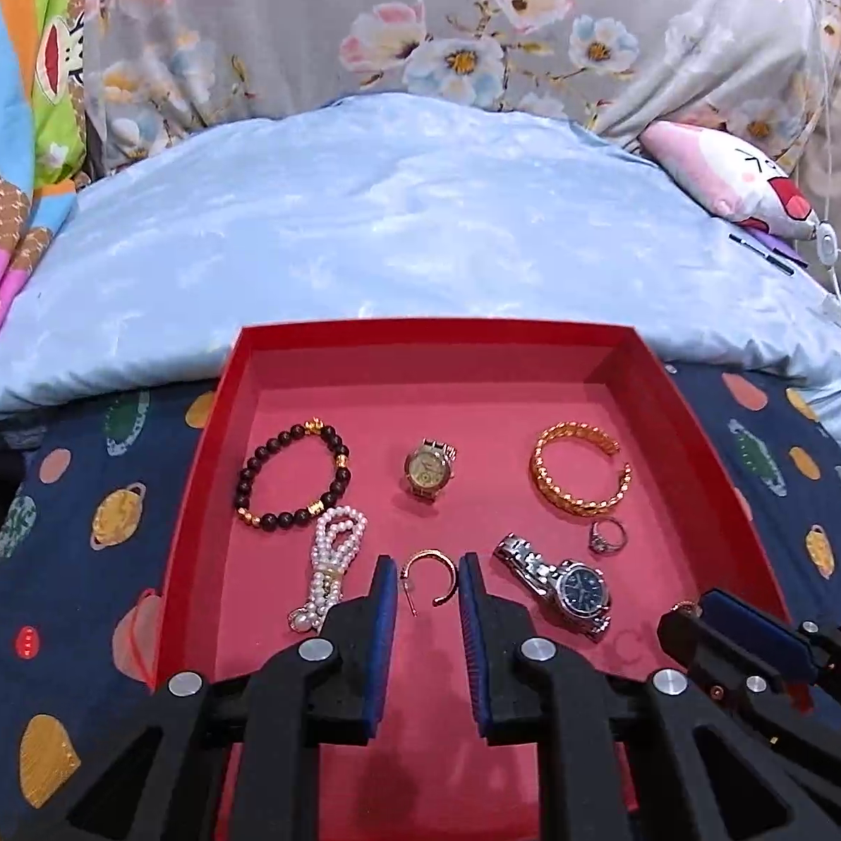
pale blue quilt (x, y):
<389, 229>
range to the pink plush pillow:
0.560 metres
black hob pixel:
no black hob visible
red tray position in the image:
<425, 328>
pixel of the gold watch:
<429, 468>
